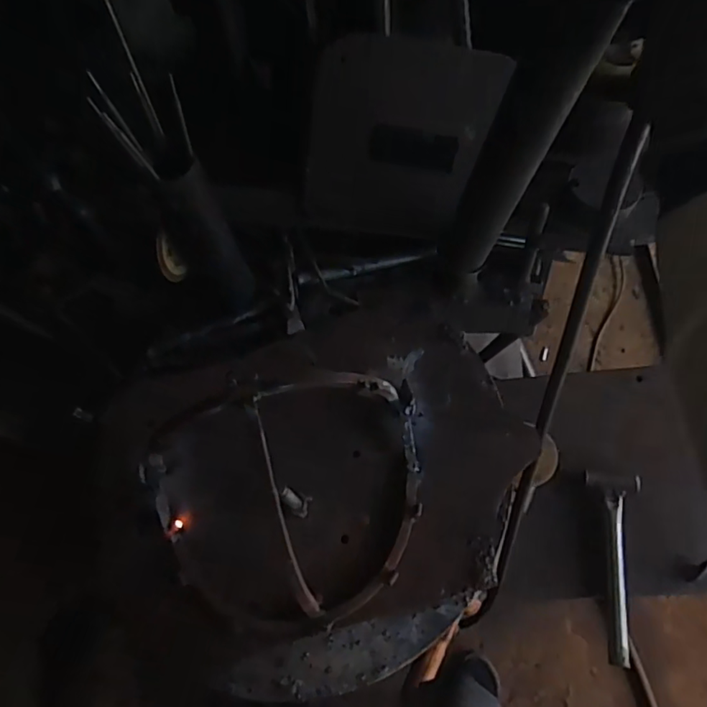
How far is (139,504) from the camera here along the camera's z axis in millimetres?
498

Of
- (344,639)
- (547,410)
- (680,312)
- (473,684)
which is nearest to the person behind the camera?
(680,312)

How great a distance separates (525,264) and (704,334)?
15.00 inches

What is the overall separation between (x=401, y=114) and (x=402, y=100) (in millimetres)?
14

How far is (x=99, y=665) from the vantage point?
1.418 feet

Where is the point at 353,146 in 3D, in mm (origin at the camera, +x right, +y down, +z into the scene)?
(0, -222, 588)

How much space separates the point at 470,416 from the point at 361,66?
0.369m

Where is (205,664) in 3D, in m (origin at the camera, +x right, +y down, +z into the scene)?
(-0.122, 0.256, 0.450)

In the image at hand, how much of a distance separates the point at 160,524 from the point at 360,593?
0.189 metres

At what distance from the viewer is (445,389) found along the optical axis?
551 mm

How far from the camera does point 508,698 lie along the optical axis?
3.687 feet

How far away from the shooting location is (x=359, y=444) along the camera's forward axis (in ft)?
1.740

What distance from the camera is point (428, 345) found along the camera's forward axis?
574 millimetres

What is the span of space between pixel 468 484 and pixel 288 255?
33.1 cm

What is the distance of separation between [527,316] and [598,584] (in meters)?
0.385

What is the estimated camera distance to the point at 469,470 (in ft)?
1.681

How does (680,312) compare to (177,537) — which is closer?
(680,312)

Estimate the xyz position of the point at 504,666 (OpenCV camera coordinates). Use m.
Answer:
(0.318, 0.659, 1.152)

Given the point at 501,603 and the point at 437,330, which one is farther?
the point at 501,603

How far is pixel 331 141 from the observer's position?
0.585 m

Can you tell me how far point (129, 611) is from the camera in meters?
0.457

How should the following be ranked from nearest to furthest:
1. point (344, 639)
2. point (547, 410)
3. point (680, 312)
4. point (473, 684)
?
point (680, 312) < point (344, 639) < point (547, 410) < point (473, 684)
